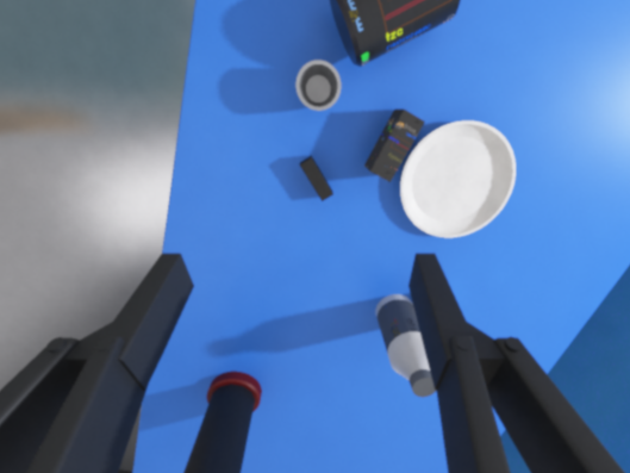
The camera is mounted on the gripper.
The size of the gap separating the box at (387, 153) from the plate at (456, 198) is 0.014 metres.
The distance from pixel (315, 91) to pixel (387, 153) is 0.113 metres.
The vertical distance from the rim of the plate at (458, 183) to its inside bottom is 0.014 metres.
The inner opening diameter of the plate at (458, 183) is 0.144 metres.
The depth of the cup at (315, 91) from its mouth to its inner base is 0.047 metres.
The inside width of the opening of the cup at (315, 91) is 0.040 metres.
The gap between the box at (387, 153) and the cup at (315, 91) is 0.069 metres.
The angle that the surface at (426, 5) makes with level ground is 31°.
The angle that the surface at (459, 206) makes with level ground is 0°.
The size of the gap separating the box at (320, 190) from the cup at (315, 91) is 0.053 metres.
